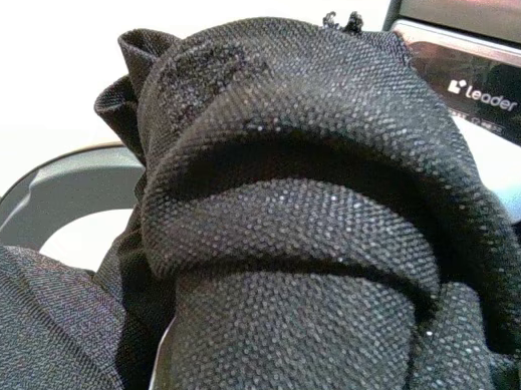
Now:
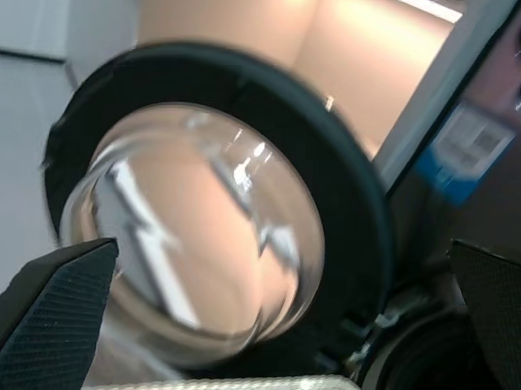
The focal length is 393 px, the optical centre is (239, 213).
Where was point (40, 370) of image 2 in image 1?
on the gripper
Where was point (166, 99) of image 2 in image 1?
[92, 207]
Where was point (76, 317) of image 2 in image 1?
on the gripper
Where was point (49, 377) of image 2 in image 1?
on the gripper
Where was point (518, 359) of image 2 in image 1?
on the gripper
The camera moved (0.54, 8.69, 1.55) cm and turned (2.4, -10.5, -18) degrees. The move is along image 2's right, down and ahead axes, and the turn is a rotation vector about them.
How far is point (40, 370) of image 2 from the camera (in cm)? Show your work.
In image 1: it moves with the camera, so can't triangulate
Depth ≈ 7.6 cm
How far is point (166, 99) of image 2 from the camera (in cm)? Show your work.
In image 1: (92, 207)
Lens distortion: small
Without the rotation = (92, 207) rotated by (-2.4, 10.5, 18) degrees = (175, 191)
Parallax in y = 191 − 99 = 92 px
Pixels from centre = 191 − 213 = -22 px
Depth = (focal length × move down − pixels from centre × move ahead) ÷ parallax = (393 × 8.69 − (-22) × 1.55) ÷ 92 = (3415.17 − (-34.1)) ÷ 92 = 3449.27 ÷ 92 = 37.5 cm
